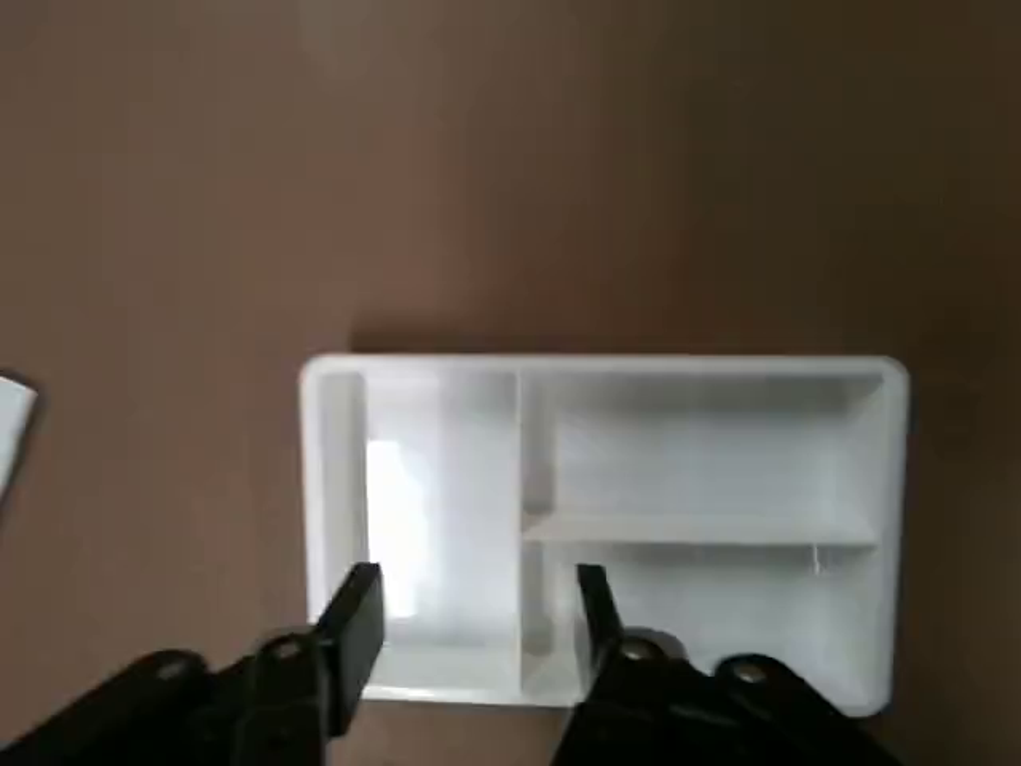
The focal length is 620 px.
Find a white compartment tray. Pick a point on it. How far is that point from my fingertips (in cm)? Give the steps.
Where the fingertips would meet: pixel (480, 592), depth: about 15.6 cm
White compartment tray: pixel (702, 463), depth: about 26.5 cm
Forward = object depth - fingertip depth = 26.5 - 15.6 = 10.9 cm
Right of the fingertips: about 8.9 cm
Down from the fingertips: about -2.0 cm
Straight-line distance = sqrt(forward^2 + right^2 + down^2) = sqrt(10.9^2 + 8.9^2 + (-2.0)^2) = 14.2 cm
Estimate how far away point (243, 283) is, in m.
0.277
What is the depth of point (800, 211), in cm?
25.7
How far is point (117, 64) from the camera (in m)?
0.272
